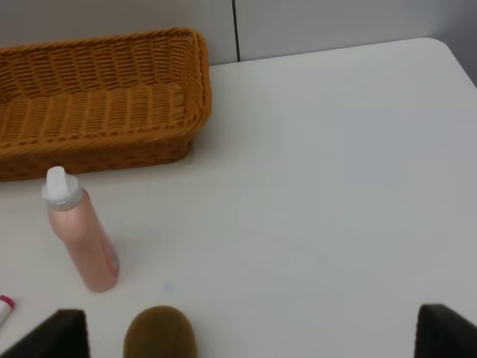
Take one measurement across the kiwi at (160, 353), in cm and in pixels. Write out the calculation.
Physical span ≈ 5.3 cm
Edges: (123, 353), (197, 353)
Span in the image = 197 - 123 = 74 px
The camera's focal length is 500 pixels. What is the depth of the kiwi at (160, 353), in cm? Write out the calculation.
Distance from the camera = focal length × physical span / span in the image = 500 × 5.3 / 74 = 35.8 cm
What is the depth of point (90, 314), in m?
0.430
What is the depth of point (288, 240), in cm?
46.3
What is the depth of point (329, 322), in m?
0.406
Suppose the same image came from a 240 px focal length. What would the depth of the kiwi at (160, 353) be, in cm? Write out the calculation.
Distance from the camera = focal length × physical span / span in the image = 240 × 5.3 / 74 = 17.2 cm
